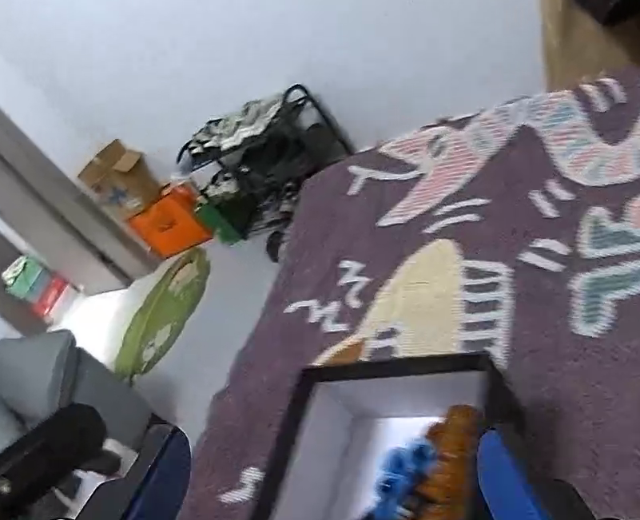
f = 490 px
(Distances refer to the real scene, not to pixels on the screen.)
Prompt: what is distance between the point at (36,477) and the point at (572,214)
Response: 32.2 centimetres

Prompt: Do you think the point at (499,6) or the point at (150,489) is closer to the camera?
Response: the point at (150,489)

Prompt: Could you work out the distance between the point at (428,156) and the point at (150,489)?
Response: 37.4 centimetres

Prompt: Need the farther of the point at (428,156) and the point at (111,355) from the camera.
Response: the point at (111,355)

